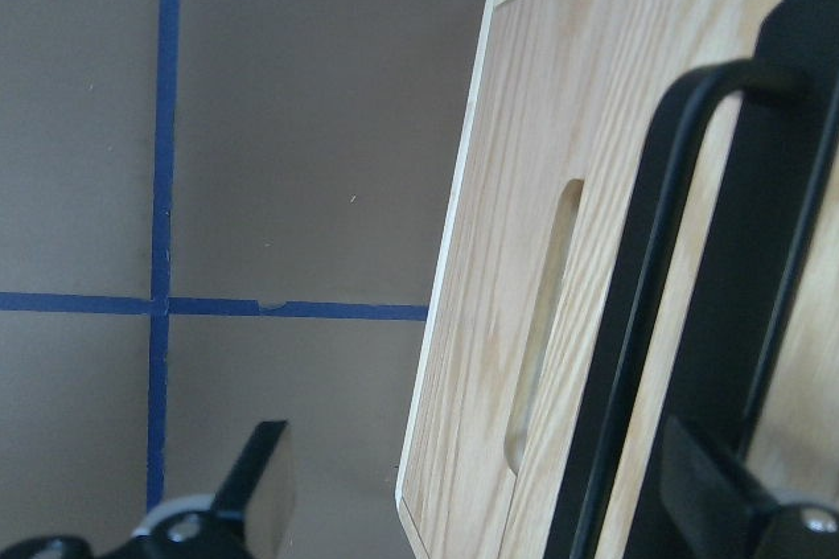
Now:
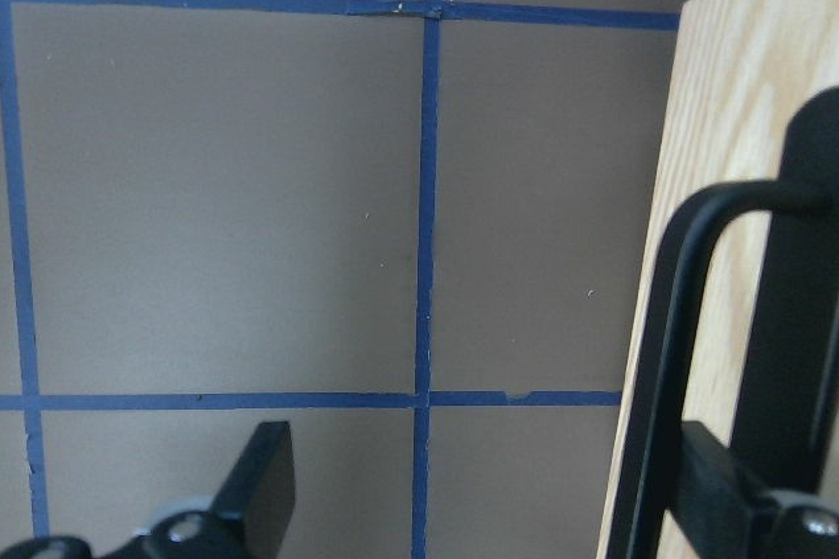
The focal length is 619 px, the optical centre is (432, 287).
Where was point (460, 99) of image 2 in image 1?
out of view
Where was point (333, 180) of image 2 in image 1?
[47, 40]
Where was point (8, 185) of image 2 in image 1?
out of view
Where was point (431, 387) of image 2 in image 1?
[170, 293]
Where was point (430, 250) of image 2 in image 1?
[169, 136]
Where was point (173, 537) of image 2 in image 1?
on the gripper
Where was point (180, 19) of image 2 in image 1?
out of view
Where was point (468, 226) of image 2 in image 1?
[216, 113]
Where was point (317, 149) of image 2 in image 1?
[26, 0]
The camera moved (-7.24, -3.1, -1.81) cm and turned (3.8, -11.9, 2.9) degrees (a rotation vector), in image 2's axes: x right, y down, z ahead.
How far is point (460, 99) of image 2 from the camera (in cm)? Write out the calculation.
In image 1: out of view, so can't triangulate
Depth ≈ 37.3 cm
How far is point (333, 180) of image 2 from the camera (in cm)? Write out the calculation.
In image 1: (47, 40)
Lens distortion: small
Corrected for the turn = (47, 40) rotated by (-3.8, 11.9, -2.9) degrees = (204, 122)
Disparity in x = 204 - 333 = -129 px
Pixels from centre = 204 - 432 = -228 px
Depth = (focal length * move right - pixels from centre * move ahead) / disparity = (619 * (-7.24) - (-228) * (-1.81)) / (-129) = (-4481.56 - 412.68) / (-129) = -4894.24 / (-129) = 37.9 cm
